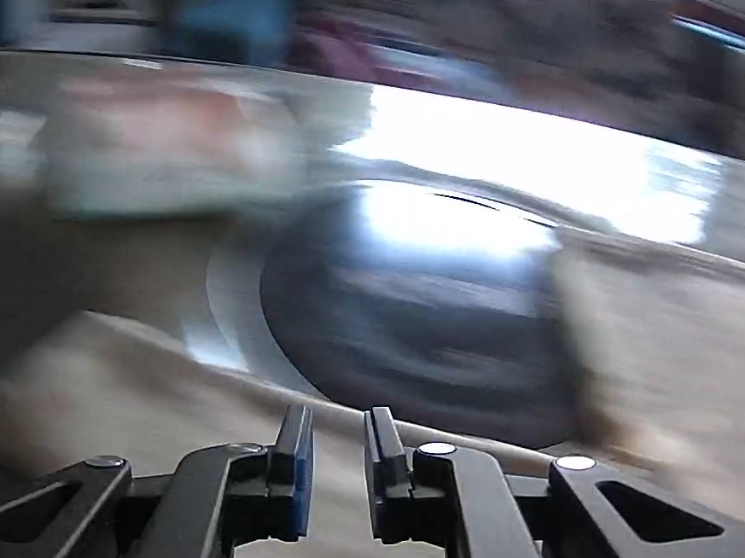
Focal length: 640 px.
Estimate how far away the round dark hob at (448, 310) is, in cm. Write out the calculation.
Actual span ~ 15.7 cm
Endpoints: (262, 268), (562, 337)
Span in the image = sqrt((562 - 262)**2 + (337 - 268)**2) = 308 px
Distance from the camera = focal length * actual span / span in the image = 640 * 15.7 / 308 = 32.6 cm
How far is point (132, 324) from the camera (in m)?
0.244
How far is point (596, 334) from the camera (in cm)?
30.4
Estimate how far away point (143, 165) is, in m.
0.318
